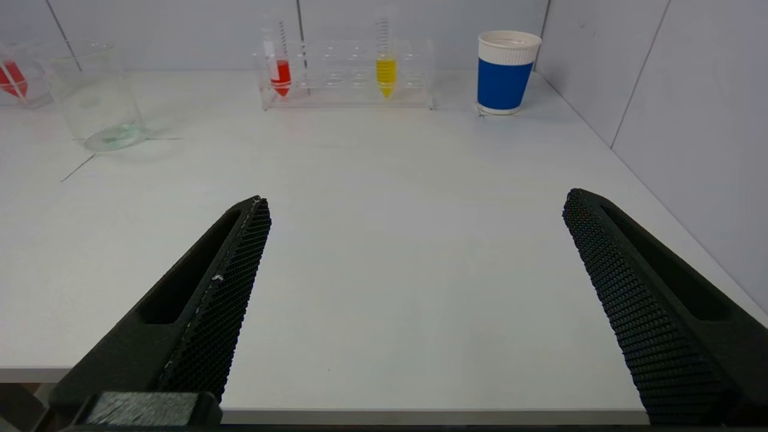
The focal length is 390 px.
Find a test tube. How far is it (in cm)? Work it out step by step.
Pixel: (276, 47)
Opposite edges: (273, 31), (283, 96)
Size in pixels = √((283 - 273)² + (96 - 31)²) = 66 px
Physical size ≈ 8.4 cm
Depth = focal length × physical size / size in pixels = 390 × 8.4 / 66 = 49.6 cm
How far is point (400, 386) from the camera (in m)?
0.222
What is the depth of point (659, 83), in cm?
36.4
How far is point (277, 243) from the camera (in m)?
0.320
